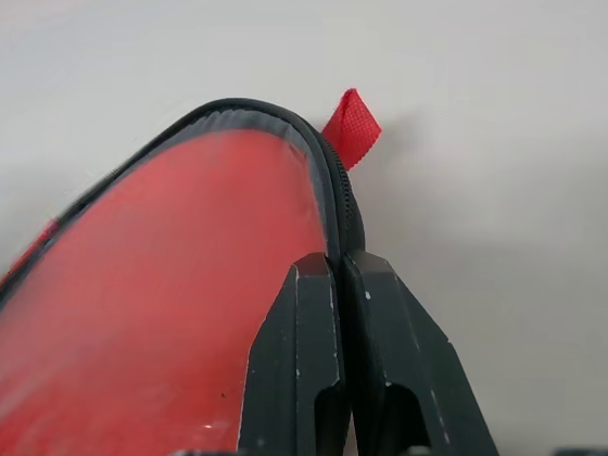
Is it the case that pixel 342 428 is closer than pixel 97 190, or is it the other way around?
pixel 342 428

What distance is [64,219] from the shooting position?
0.700ft

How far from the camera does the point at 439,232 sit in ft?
0.507

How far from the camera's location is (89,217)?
194 mm

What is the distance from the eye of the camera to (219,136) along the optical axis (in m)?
0.162

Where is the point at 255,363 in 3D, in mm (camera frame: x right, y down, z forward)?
(-7, 20, 65)

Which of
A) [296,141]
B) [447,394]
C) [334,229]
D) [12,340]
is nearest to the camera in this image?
[447,394]

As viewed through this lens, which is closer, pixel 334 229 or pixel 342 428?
pixel 342 428

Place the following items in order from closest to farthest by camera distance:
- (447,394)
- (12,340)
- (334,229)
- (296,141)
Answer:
(447,394), (334,229), (296,141), (12,340)

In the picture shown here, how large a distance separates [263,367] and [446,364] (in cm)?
2.7

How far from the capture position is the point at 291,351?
0.065m

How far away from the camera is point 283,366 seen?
0.063 m

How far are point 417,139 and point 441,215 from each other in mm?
36

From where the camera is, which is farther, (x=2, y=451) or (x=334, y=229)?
(x=2, y=451)

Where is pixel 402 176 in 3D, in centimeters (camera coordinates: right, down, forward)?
(3.8, -2.0, 16.9)

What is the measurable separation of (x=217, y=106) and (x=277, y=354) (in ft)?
0.454

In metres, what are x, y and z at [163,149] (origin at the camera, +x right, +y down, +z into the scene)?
(-0.062, -0.035, 0.186)

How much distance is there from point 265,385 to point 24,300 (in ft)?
0.573

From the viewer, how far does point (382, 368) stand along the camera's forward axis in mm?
62

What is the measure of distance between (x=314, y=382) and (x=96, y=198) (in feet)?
0.605

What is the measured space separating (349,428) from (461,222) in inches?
4.06

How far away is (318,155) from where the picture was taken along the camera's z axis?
0.376 ft

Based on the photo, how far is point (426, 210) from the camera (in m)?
0.160
